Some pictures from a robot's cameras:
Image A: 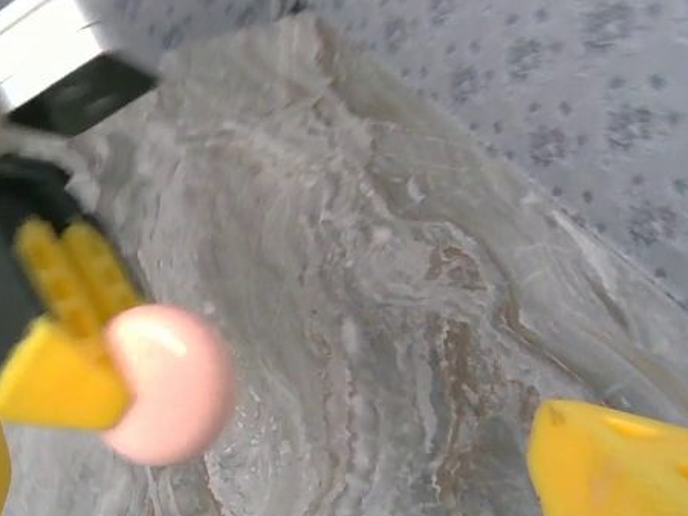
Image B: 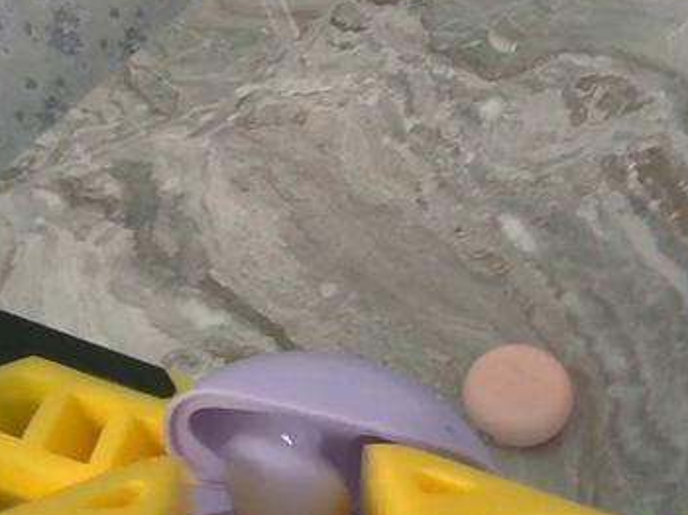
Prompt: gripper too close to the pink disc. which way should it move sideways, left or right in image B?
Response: left

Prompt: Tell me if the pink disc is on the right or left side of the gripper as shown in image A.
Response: left

